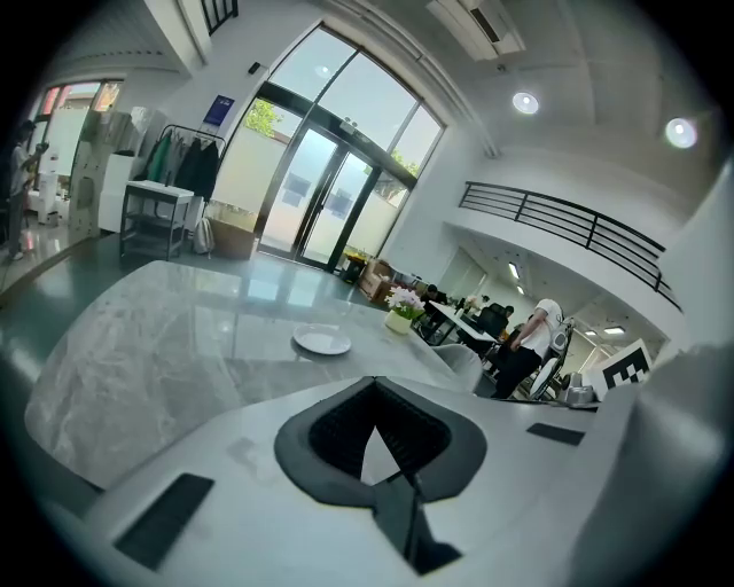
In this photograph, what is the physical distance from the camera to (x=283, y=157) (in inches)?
87.38

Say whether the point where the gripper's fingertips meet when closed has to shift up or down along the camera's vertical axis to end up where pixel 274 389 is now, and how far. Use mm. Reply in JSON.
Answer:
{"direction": "down", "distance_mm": 133}

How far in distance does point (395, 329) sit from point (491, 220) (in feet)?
13.014

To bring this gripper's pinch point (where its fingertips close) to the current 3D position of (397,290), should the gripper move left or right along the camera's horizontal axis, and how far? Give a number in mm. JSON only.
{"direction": "right", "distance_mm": 118}

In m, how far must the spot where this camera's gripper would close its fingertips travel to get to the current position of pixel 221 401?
0.300

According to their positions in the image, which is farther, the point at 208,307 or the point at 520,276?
the point at 520,276

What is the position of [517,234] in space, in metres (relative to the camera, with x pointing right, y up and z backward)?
(2.930, 1.176, -2.719)

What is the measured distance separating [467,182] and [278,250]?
15.969 feet

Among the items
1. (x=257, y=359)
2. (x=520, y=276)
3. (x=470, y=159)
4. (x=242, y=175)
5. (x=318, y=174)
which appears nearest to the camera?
(x=257, y=359)

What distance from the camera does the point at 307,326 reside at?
500 millimetres

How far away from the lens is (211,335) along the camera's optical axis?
0.301 metres

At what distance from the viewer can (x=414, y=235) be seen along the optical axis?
3889 mm

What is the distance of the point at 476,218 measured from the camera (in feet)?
11.478

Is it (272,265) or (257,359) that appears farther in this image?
(272,265)

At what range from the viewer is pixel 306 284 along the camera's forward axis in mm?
2602

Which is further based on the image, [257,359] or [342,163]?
[342,163]

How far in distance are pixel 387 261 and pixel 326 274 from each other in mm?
1292

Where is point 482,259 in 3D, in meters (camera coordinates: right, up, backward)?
(4.174, 1.265, -5.722)

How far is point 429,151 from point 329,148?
237.7cm

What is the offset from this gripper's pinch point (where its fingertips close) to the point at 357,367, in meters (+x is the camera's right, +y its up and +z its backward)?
(-0.043, -0.154, -0.352)

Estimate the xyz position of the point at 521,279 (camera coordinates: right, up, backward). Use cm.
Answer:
(492.3, 47.3, -457.5)

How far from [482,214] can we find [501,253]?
1.600m

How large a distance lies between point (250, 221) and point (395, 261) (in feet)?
9.990

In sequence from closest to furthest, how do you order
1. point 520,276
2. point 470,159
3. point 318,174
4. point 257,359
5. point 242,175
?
1. point 257,359
2. point 242,175
3. point 318,174
4. point 470,159
5. point 520,276

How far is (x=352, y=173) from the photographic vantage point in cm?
292.5

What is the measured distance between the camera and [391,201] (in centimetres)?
361.5

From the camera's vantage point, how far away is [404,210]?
365.0cm
